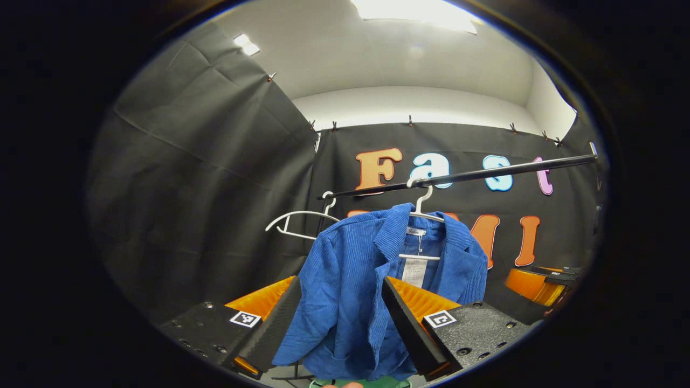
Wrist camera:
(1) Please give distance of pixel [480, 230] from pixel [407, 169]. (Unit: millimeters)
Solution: Roughly 523mm
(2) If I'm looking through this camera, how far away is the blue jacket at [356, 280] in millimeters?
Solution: Roughly 281mm
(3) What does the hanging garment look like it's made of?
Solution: Ribbed fabric, like corduroy
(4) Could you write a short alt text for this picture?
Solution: A fisheye view of a gripper in front of a blue jacket hanging from a black rail, with colorful letters on a dark backdrop.
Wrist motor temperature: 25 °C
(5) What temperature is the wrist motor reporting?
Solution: The wrist motor is reporting 25 °C.
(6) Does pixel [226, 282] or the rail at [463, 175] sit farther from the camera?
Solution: Pixel [226, 282]
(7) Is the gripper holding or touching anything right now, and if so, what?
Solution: Possibly touching the blue garment
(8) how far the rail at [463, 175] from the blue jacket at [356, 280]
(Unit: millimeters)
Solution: Roughly 297mm
